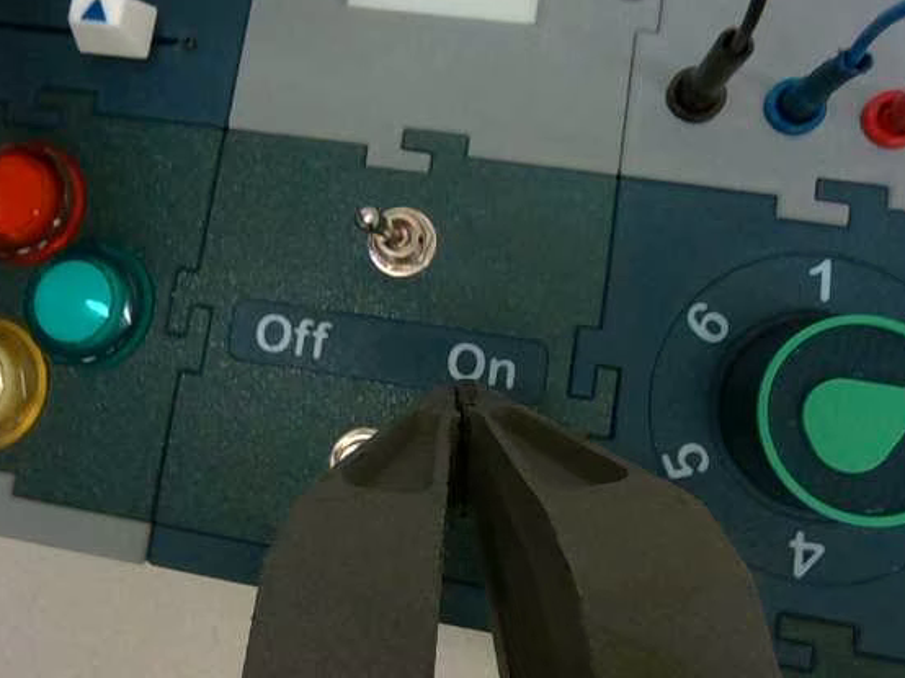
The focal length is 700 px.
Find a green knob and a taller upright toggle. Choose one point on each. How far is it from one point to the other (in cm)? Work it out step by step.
Green knob: pixel (871, 420), depth: about 13.6 cm
Taller upright toggle: pixel (397, 240), depth: about 17.0 cm
Difference in the image plane: about 10.1 cm
Depth difference = 17.0 - 13.6 = 3.4 cm
Straight-line distance = sqrt(difference in the image plane^2 + depth difference^2) = sqrt(10.1^2 + 3.4^2) = 10.7 cm
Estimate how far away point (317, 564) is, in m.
0.072
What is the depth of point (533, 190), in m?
0.171
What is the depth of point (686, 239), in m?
0.165
